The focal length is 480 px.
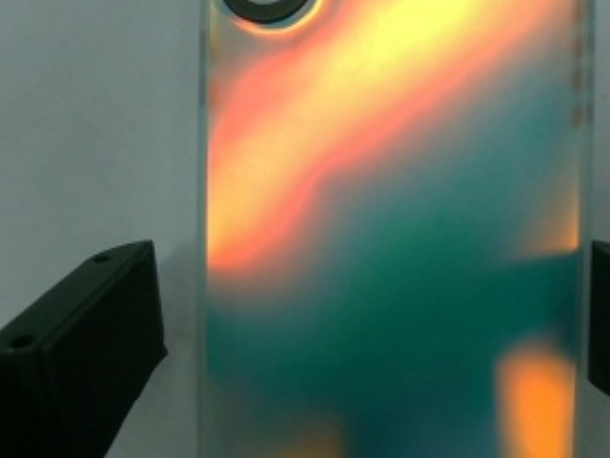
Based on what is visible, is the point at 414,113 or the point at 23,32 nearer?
the point at 414,113

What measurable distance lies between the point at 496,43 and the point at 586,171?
0.032 metres

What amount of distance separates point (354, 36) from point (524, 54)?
0.035 m

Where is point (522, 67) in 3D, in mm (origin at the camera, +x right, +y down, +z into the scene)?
(45, -33, 96)

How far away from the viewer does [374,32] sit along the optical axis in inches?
3.88

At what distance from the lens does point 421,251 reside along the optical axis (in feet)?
0.285

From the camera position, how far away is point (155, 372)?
103 millimetres

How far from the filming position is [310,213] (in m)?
0.089

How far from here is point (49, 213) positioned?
109 mm

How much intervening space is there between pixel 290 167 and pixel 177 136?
0.086ft

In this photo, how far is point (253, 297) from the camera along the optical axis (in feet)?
0.295

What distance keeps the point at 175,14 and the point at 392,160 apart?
5.9cm

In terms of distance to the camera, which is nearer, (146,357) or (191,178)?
(146,357)

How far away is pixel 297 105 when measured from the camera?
100mm

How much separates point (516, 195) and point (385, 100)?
30 millimetres

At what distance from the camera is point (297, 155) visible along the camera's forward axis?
10.0 centimetres

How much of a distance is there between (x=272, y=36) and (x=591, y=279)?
0.078m

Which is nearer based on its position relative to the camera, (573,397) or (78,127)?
(573,397)

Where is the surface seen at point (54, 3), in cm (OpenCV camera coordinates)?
(-5.6, -5.0, 10.9)

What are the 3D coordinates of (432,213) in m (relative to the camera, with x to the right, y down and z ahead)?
(0.023, -0.003, 0.087)

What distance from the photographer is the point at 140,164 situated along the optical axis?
0.349 ft
